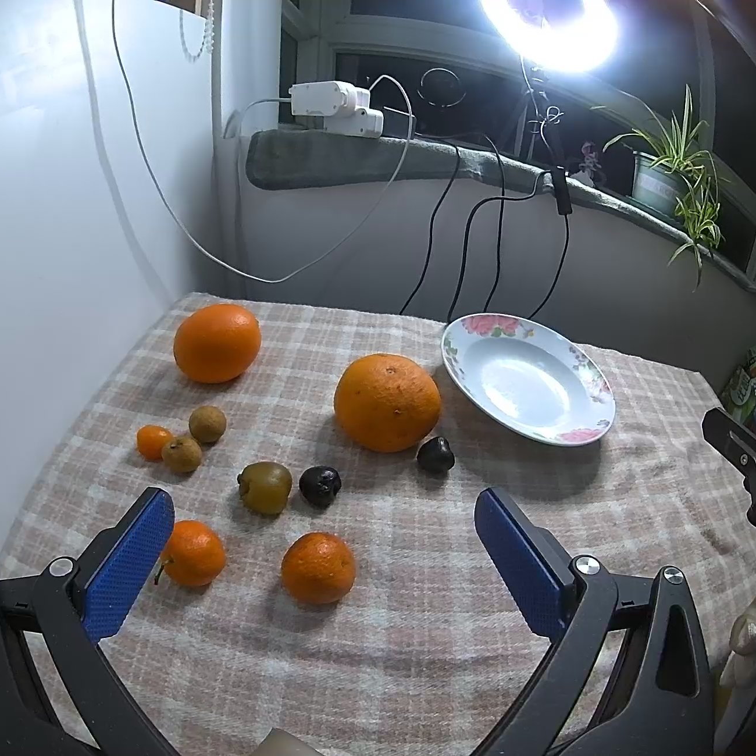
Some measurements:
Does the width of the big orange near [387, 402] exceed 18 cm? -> No.
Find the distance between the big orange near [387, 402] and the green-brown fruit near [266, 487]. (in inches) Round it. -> The distance is about 4 in.
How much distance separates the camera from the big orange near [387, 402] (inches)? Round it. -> I'd estimate 9 in.
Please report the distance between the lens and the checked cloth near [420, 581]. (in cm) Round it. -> I'd estimate 18 cm.
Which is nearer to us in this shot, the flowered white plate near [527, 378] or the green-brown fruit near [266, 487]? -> The nearer one is the green-brown fruit.
